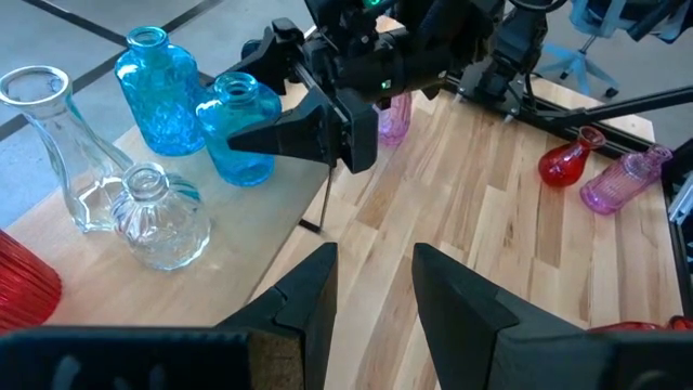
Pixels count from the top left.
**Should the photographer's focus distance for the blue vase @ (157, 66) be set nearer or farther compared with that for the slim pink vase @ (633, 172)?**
Nearer.

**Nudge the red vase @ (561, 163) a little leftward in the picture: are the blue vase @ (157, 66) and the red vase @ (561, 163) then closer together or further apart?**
Closer together.

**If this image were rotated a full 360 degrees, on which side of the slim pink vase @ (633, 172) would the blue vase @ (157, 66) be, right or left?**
Left.

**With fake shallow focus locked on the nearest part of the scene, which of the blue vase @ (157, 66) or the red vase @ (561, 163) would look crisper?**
The blue vase.

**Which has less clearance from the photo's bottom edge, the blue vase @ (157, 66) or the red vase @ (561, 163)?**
The red vase.

